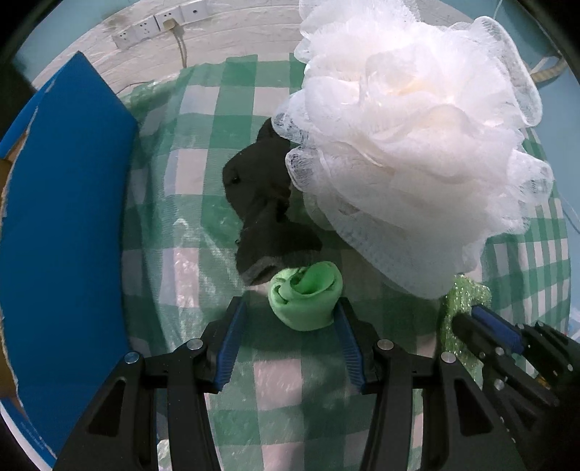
Operator: After a vertical flip (top swapped with bottom), which half of the image would the bath pouf be in, right or left?
Robot: right
Operator: Split the photo with one vertical cut so the green roll and the bath pouf land in different parts: is the bath pouf in the left or right part?
Robot: right
Operator: If a depth cutoff kept only the closer of the green roll and the bath pouf, would the green roll be kept?
Robot: no
Operator: With a depth crop keeping only points farther than some threshold, which of the bath pouf or the green roll could be kept while the other is removed?
Robot: the green roll
